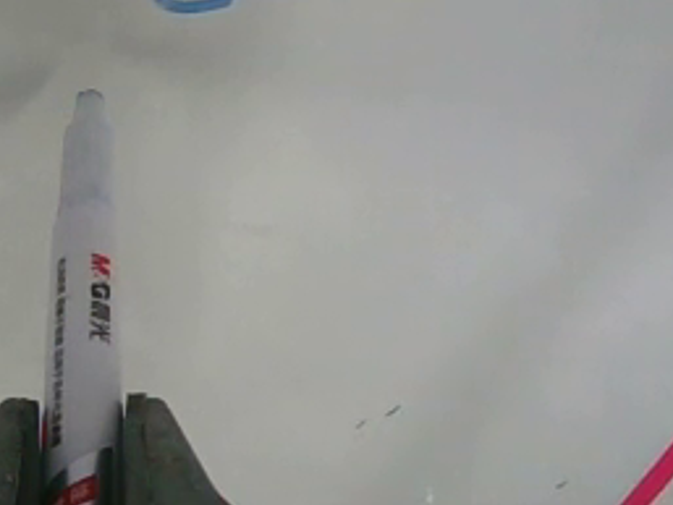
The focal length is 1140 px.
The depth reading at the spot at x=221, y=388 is 26.0cm.
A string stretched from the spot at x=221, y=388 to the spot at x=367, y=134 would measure 7.6cm.
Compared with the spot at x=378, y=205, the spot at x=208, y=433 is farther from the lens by 4.3cm.
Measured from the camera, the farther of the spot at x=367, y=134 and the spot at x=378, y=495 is the spot at x=378, y=495.
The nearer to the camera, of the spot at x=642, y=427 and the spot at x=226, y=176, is the spot at x=226, y=176.
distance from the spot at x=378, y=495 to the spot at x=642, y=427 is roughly 6.4cm
